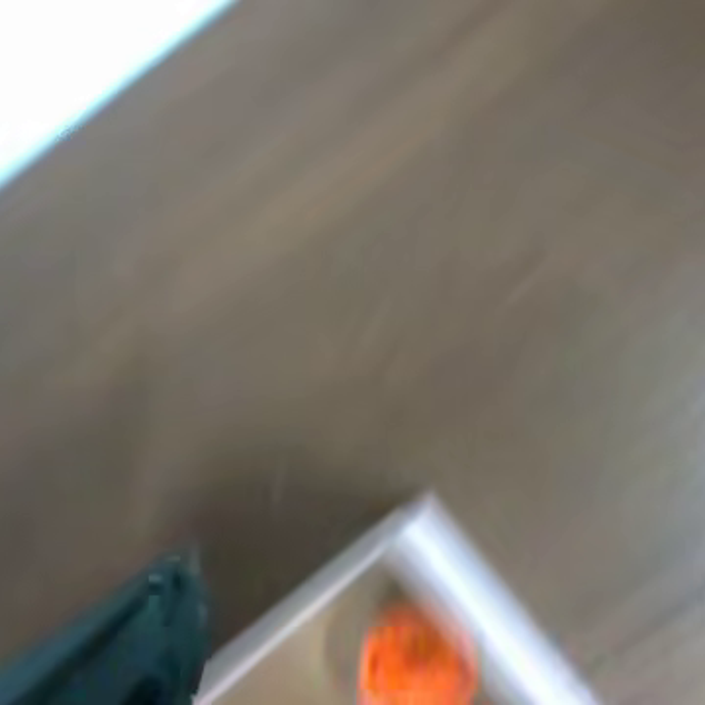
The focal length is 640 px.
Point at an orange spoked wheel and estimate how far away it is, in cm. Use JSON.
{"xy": [420, 672], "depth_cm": 27.3}
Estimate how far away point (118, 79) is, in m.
0.36
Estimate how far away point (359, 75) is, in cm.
34.9
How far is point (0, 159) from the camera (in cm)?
35.6
